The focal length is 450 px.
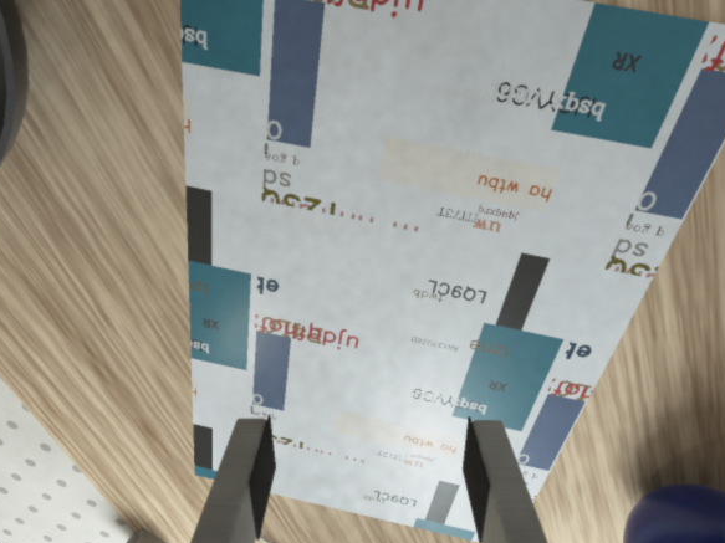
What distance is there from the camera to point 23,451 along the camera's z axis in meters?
0.319

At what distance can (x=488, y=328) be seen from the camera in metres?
0.218

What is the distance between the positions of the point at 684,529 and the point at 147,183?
0.292m

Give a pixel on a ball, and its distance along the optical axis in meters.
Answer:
(690,529), 0.205 meters

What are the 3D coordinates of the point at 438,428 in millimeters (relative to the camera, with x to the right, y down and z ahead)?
(42, 87, 252)

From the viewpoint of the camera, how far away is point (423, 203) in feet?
0.636

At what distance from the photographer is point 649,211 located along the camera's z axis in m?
0.182

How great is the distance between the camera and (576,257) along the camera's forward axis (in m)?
0.195

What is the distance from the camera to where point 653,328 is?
206mm

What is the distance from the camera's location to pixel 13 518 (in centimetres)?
36.3

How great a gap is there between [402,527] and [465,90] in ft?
0.879

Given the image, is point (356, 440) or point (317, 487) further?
point (317, 487)

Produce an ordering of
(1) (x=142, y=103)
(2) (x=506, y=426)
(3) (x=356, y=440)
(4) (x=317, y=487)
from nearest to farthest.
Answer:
(1) (x=142, y=103)
(2) (x=506, y=426)
(3) (x=356, y=440)
(4) (x=317, y=487)

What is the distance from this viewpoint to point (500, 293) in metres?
0.209

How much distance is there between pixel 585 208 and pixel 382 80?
0.097 metres

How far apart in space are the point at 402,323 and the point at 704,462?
17.6 centimetres

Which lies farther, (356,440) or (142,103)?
(356,440)

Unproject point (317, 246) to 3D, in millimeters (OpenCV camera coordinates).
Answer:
(-21, -12, 211)
